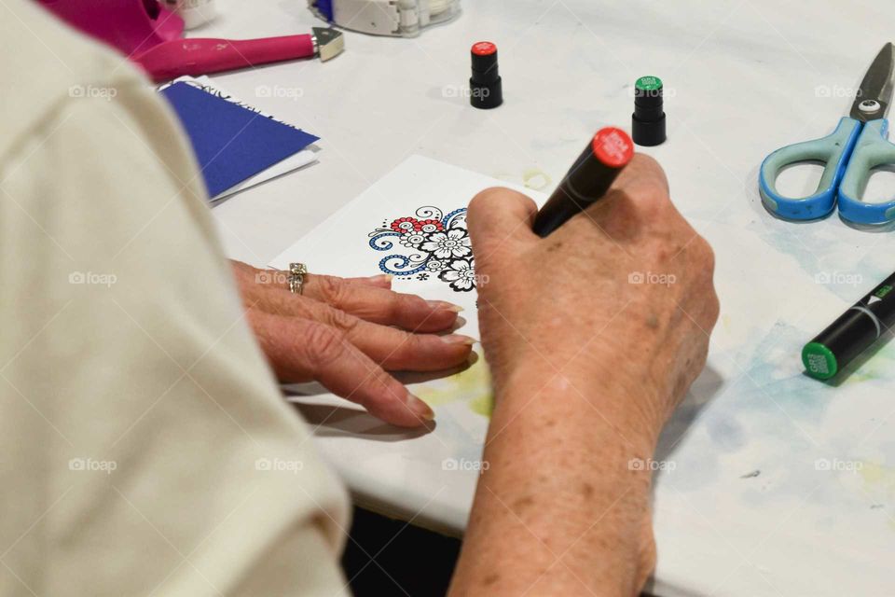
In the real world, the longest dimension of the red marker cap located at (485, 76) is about 0.038 m.
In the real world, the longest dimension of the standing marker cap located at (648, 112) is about 0.037 m.
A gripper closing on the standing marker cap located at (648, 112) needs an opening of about 0.017 m.
